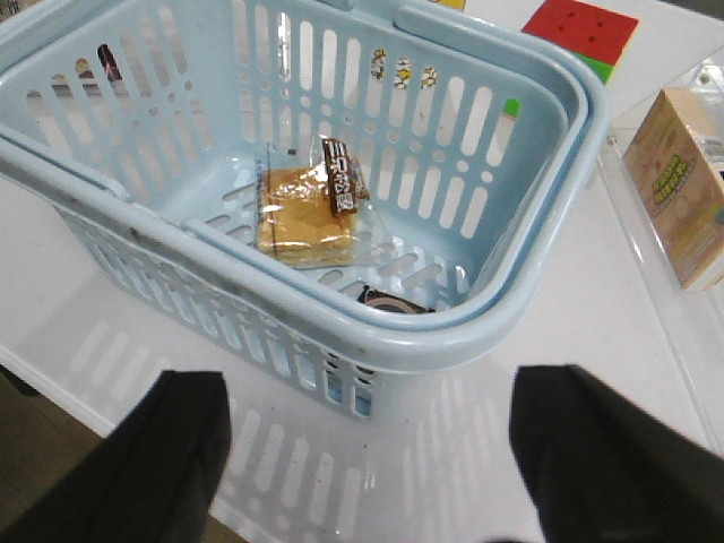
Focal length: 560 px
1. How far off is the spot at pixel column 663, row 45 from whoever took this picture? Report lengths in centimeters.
Approximately 66.8 cm.
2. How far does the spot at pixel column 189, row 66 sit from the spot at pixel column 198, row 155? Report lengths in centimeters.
Estimated: 8.0 cm.
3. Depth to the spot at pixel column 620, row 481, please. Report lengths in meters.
Its depth is about 0.078 m.
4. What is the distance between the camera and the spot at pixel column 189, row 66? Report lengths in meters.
The depth is 0.424 m.
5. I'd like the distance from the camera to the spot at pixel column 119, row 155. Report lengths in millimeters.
Its depth is about 401 mm.
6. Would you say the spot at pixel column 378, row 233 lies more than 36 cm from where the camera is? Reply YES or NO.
YES
